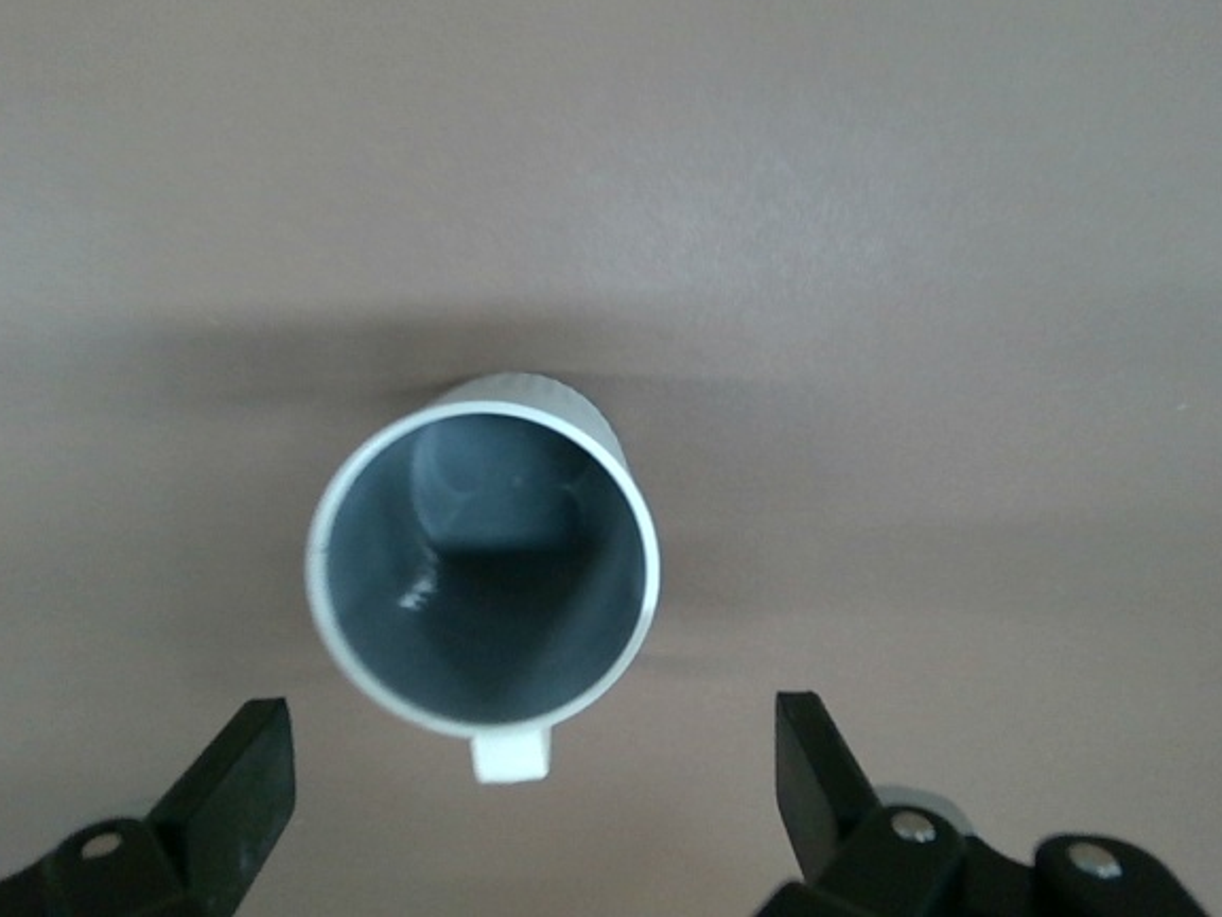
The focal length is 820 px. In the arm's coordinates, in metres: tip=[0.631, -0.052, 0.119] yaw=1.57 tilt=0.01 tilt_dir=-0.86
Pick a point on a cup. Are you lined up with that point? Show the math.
Cup: at (482, 555)
Going straight down, the gripper lands at: (557, 543)
Error right in the image ≈ -0.025 m
Error up in the image ≈ -0.004 m
Image right, in the arm's axes = (cos(yaw), sin(yaw)) = (cos(1.57), sin(1.57)) = (0.001, 1.000)
Image up, in the arm's axes = (-sin(yaw), cos(yaw)) = (-1.000, 0.001)
Move = error right × image right + error up × image up = -0.025 × (0.001, 1.000) + (-0.004) × (-1.000, 0.001) = (0.004, -0.025) m
Goal = tip + move = (0.631, -0.052) + (0.004, -0.025) = (0.635, -0.077) m
Distance to move = √(0.004² + (-0.025)²) = 0.025 m
Lined up (within 0.02 m)? 0.025 ≥ 0.02, so no
